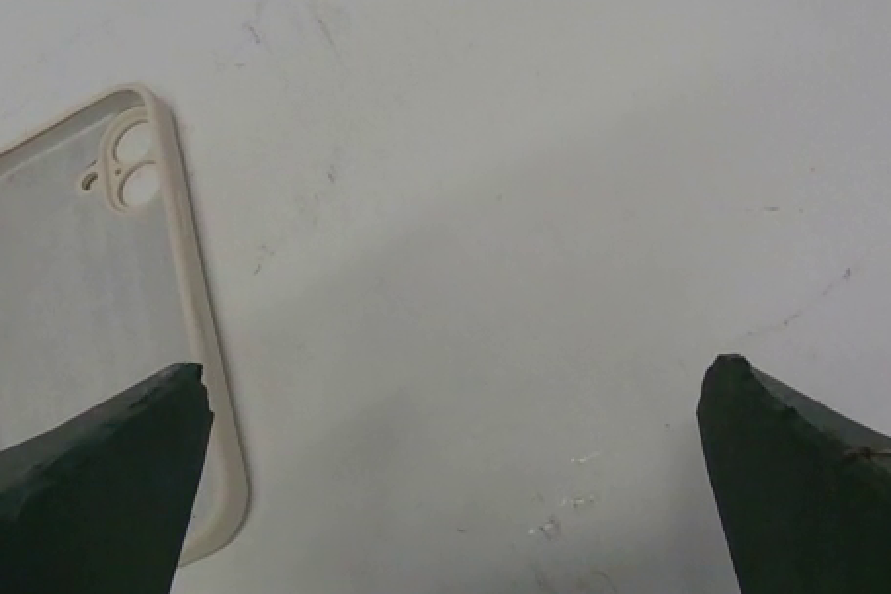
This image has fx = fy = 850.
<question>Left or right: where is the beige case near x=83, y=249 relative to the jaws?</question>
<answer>left</answer>
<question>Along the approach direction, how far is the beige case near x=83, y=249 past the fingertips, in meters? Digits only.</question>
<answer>0.092</answer>
